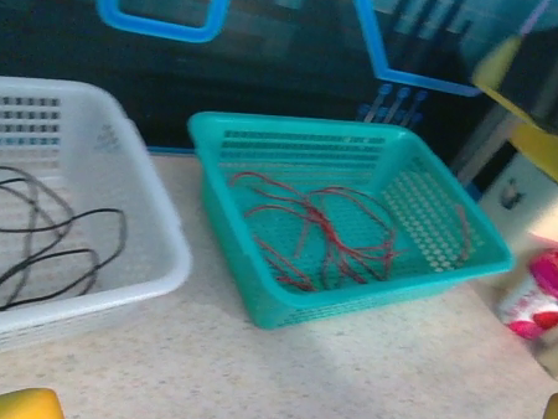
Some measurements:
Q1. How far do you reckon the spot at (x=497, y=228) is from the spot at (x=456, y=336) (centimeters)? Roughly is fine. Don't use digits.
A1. seventeen centimetres

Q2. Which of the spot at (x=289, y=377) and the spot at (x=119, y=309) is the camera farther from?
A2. the spot at (x=289, y=377)

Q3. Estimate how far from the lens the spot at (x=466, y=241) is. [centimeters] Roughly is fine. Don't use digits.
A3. sixty-one centimetres

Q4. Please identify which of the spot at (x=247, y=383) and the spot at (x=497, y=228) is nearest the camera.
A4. the spot at (x=247, y=383)

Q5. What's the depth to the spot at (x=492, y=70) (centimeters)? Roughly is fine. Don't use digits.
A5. thirty centimetres

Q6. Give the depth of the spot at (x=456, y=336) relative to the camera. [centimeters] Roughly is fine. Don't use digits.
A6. fifty-nine centimetres

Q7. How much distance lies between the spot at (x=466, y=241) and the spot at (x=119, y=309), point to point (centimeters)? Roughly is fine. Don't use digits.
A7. forty-four centimetres

